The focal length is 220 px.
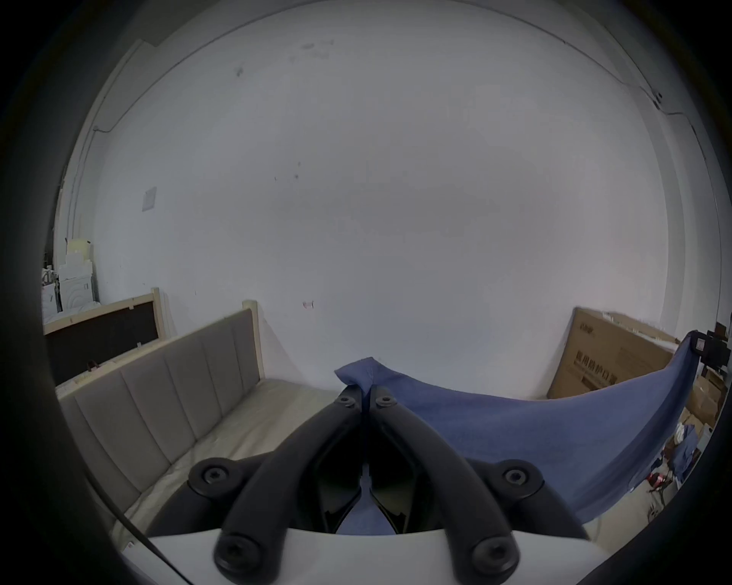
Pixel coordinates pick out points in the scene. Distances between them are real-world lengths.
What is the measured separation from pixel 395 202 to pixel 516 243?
51.7cm

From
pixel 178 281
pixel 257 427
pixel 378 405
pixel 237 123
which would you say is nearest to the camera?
pixel 378 405

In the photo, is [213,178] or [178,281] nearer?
[213,178]

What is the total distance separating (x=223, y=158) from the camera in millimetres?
820

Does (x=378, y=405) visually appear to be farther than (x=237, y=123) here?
No

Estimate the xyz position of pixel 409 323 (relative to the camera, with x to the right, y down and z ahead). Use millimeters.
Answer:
(170, 123, 846)

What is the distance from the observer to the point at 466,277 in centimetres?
78.3

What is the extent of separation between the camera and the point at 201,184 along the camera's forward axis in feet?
2.816

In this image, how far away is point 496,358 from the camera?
82.3 centimetres

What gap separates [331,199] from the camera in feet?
2.618

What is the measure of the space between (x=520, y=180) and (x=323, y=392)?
1.269 metres

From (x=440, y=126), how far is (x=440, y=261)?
0.570 metres

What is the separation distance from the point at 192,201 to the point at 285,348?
0.980m

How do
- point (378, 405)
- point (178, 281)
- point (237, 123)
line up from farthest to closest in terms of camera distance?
point (178, 281) > point (237, 123) > point (378, 405)

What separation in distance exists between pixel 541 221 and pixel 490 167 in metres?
0.318

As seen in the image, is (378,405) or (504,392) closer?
(378,405)

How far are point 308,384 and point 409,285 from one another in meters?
0.664

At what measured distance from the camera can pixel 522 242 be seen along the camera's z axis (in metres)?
0.720

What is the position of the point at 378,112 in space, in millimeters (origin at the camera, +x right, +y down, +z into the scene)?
(51, -760, 700)

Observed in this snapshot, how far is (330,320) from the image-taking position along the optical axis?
0.886 metres

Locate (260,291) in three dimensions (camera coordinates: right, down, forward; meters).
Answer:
(-0.479, -0.006, 0.907)

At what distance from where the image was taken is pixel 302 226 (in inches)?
32.76

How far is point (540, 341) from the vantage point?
780 millimetres
